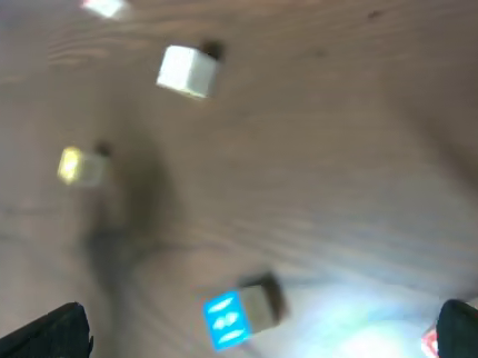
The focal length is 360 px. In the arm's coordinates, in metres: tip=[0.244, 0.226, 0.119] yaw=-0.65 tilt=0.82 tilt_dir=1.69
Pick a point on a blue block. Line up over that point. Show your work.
Blue block: at (238, 314)
Going straight down, the gripper lands at: (399, 287)
Offset right in the picture ≈ -0.090 m
Offset up in the picture ≈ -0.021 m
Picture right, in the arm's axes = (cos(yaw), sin(yaw)) = (cos(-0.65), sin(-0.65)) = (0.796, -0.605)
Picture up, in the arm's axes = (-sin(yaw), cos(yaw)) = (0.605, 0.796)
Move = offset right · picture right + offset up · picture up = -0.090 · (0.796, -0.605) + (-0.021) · (0.605, 0.796) = (-0.084, 0.038) m
Target = tip + move = (0.244, 0.226) + (-0.084, 0.038) = (0.160, 0.264) m
Length of the move = √((-0.084)² + 0.038²) = 0.092 m
Lined up before the move (within 0.02 m)? 0.092 ≥ 0.02, so no
